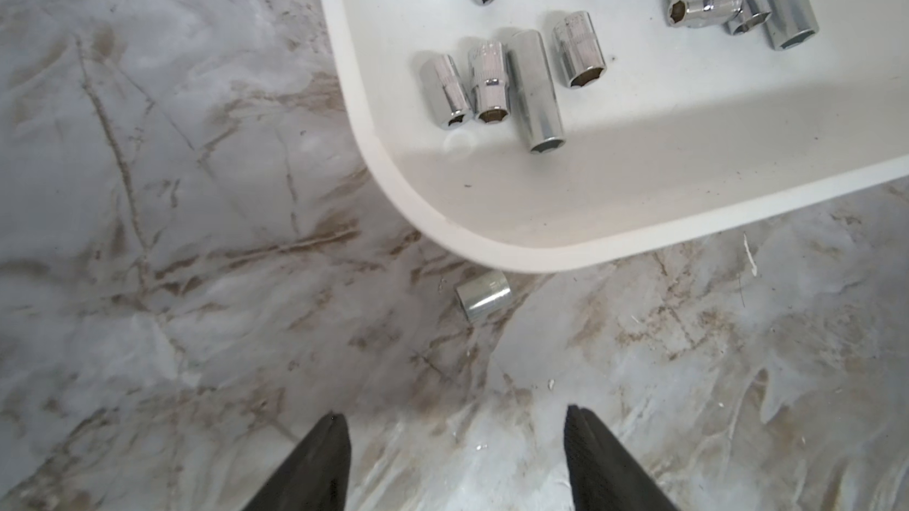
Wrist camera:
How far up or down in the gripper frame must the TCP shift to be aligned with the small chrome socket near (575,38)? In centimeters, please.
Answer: 8.2 cm up.
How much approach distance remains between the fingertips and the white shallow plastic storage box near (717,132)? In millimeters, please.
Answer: Approximately 110 mm.
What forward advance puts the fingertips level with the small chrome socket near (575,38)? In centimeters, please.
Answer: Approximately 11.4 cm.
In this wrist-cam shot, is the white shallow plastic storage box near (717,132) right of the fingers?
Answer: Yes.
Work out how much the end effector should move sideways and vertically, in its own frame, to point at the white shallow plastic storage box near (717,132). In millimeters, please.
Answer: 122 mm right, 45 mm up.
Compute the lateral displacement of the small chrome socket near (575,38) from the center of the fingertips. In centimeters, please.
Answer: 5.1 cm right.
